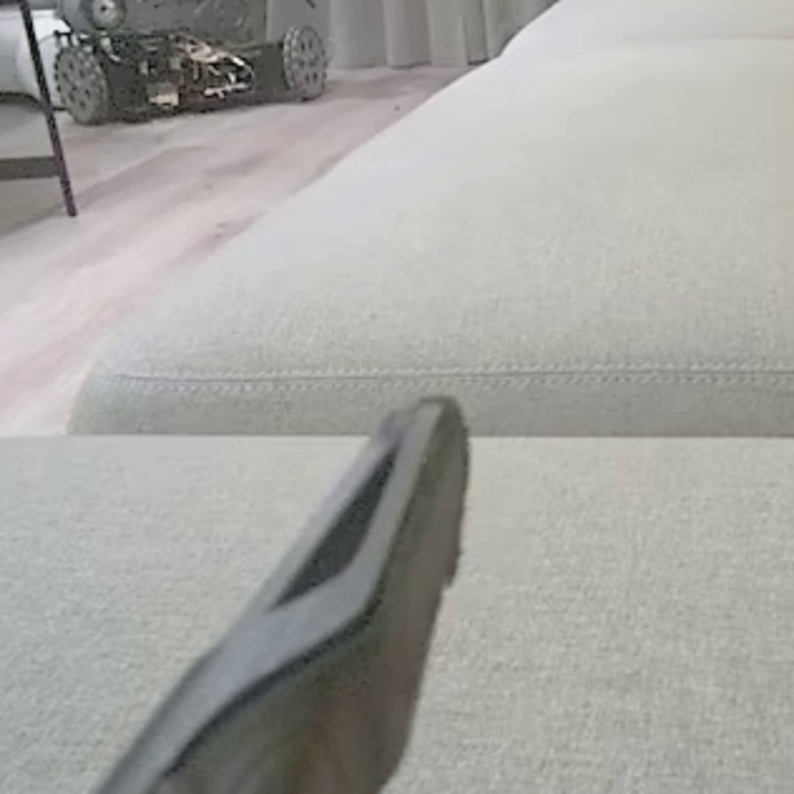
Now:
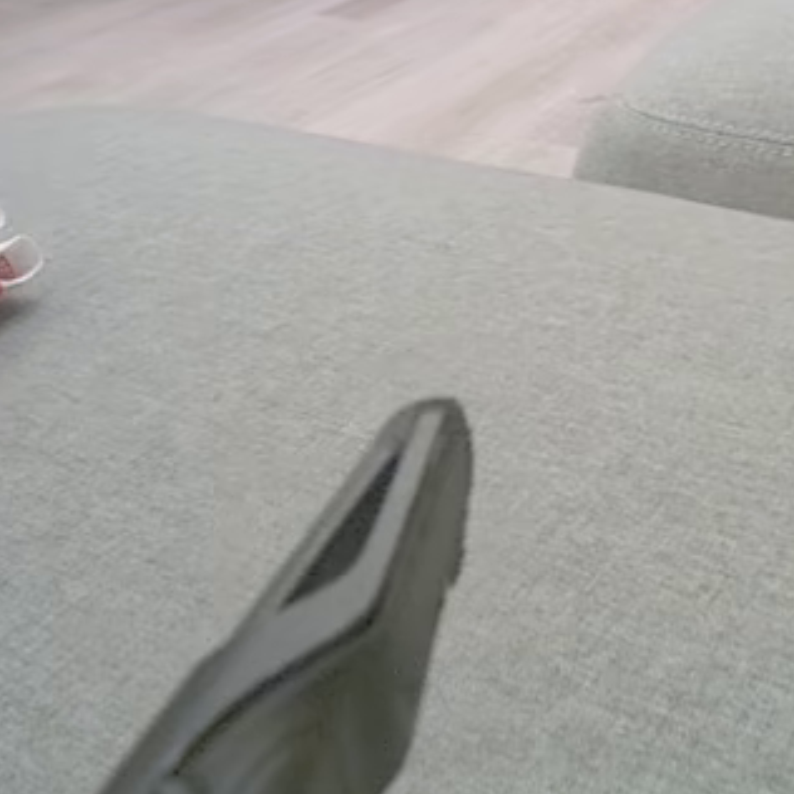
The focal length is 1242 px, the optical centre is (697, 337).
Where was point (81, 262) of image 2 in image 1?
out of view
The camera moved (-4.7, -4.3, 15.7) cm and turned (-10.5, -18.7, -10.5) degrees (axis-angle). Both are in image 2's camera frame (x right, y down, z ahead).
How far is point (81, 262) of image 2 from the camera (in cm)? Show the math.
Match in image 1: out of view, so can't triangulate
Depth ≈ 37.9 cm
